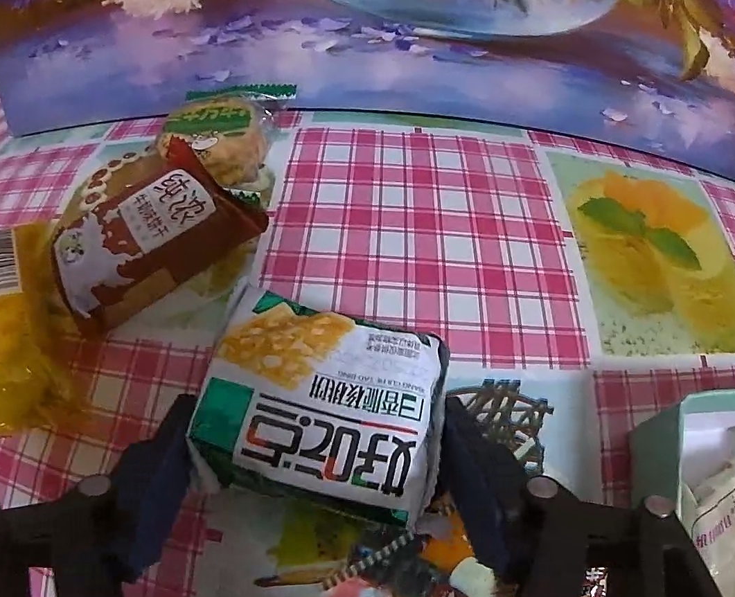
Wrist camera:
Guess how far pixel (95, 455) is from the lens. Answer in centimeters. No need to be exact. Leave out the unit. 12
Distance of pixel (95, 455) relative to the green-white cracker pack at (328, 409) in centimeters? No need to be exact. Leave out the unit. 9
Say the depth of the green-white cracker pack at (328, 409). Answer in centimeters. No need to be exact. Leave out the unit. 10
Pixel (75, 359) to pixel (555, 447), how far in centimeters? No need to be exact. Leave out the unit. 18
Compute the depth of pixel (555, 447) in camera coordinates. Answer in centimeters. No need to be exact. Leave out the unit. 12
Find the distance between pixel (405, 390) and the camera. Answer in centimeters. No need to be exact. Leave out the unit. 11
